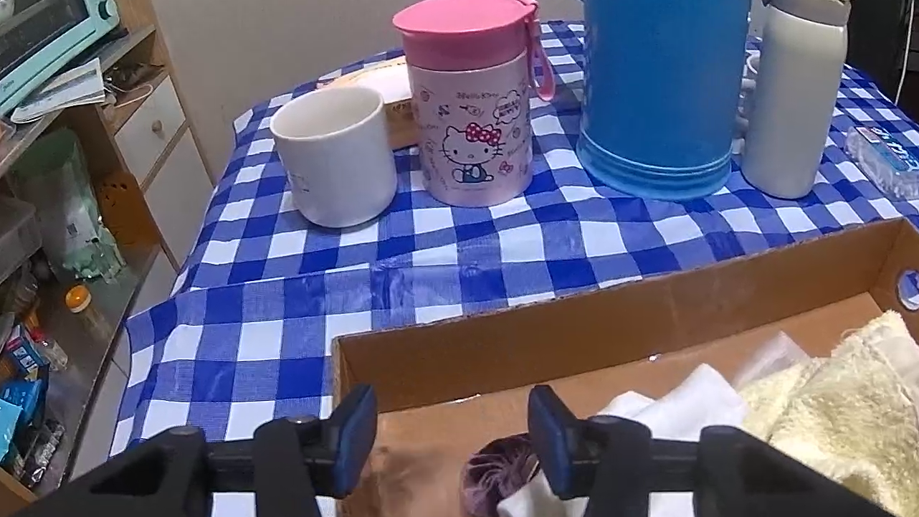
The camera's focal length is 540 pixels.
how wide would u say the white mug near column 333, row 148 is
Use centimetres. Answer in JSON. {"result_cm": 7.4}
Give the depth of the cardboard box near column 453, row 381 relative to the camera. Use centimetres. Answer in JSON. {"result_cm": 25.5}
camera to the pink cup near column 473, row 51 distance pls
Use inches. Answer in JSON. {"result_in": 12.3}
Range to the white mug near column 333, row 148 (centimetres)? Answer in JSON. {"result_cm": 33.8}
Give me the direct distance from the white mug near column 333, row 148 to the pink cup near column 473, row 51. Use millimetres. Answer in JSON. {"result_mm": 109}
